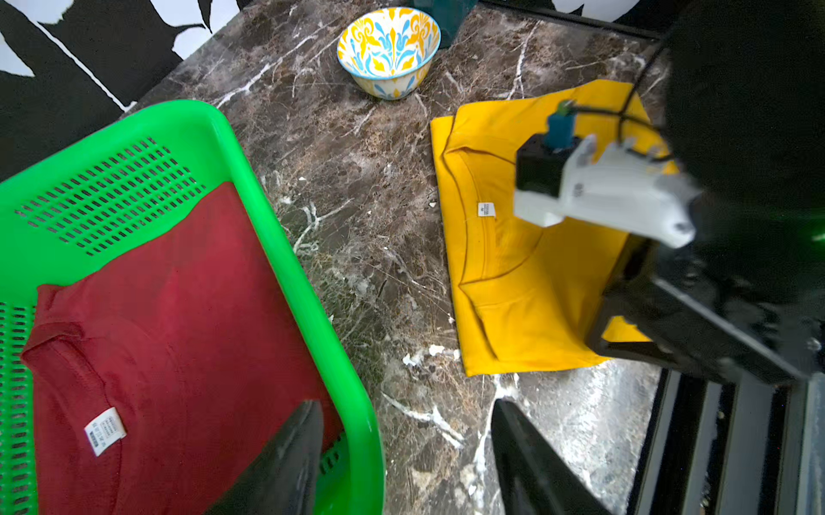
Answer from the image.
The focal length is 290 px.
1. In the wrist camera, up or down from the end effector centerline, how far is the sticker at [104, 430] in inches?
Down by 5.3 inches.
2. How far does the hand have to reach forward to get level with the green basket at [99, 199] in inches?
Roughly 8.1 inches.
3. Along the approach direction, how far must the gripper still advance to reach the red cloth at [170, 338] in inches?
Roughly 5.3 inches.
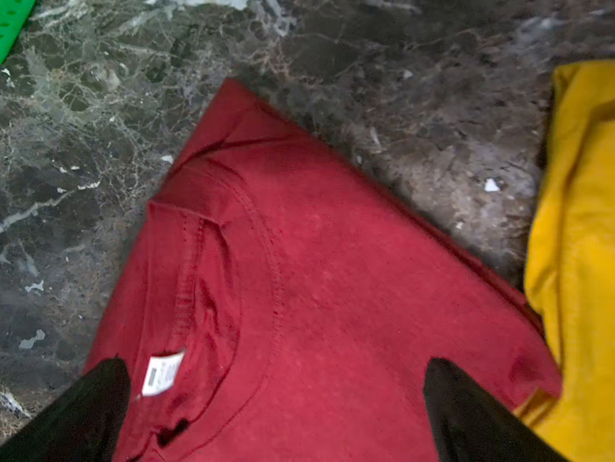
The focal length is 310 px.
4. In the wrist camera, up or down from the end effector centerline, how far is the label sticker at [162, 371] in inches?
Down by 2.9 inches.
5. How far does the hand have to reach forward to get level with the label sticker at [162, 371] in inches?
Roughly 2.0 inches.
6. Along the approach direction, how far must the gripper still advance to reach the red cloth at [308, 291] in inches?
Roughly 2.6 inches.
